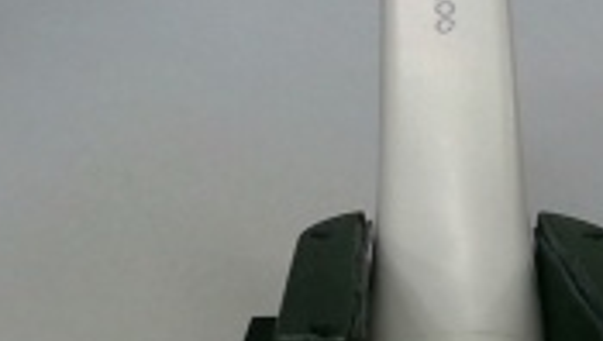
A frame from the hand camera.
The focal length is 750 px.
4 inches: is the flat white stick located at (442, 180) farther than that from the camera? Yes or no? no
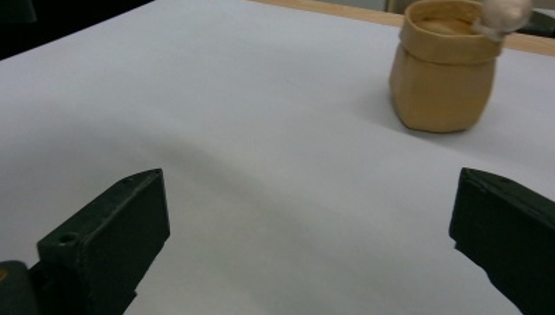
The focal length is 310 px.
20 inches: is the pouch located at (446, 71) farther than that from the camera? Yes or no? no
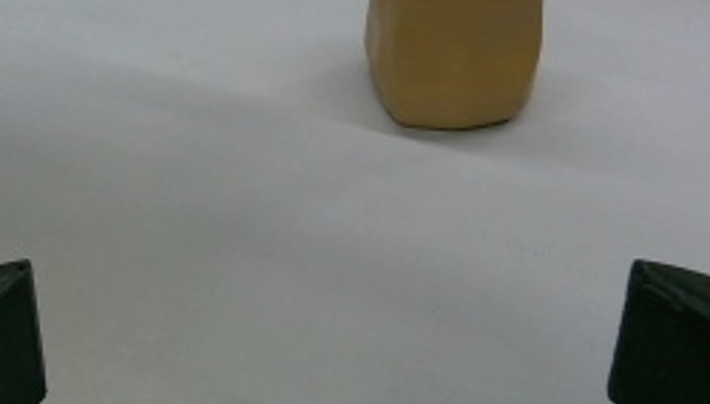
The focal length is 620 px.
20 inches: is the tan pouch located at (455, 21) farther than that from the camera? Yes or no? no
